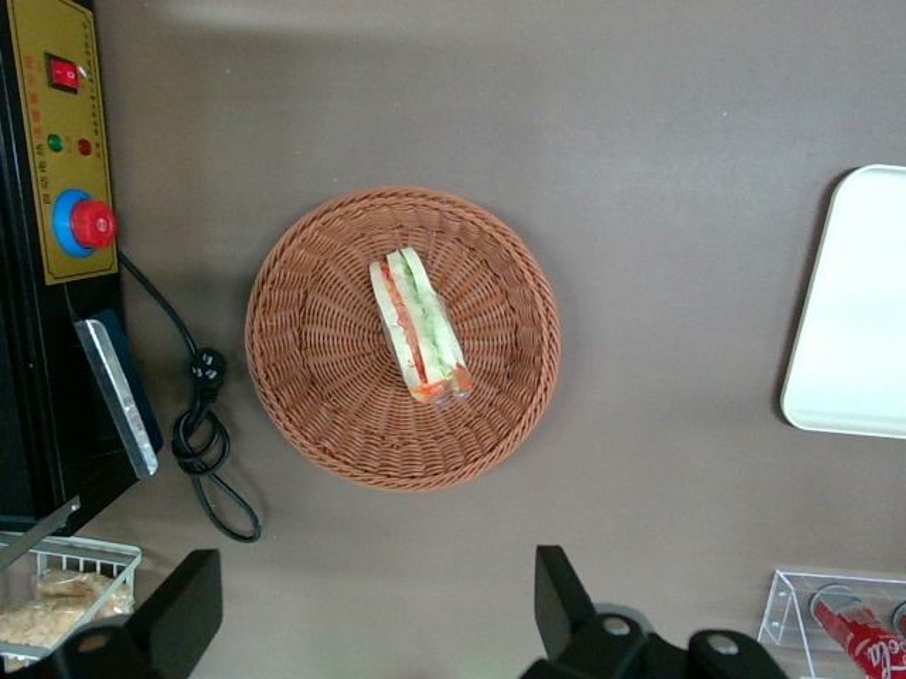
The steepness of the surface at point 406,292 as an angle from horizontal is 47 degrees.
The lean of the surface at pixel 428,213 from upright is 33 degrees.
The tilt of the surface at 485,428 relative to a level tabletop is 55 degrees.
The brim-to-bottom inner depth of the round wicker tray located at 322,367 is 41 mm.
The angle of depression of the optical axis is 77 degrees.
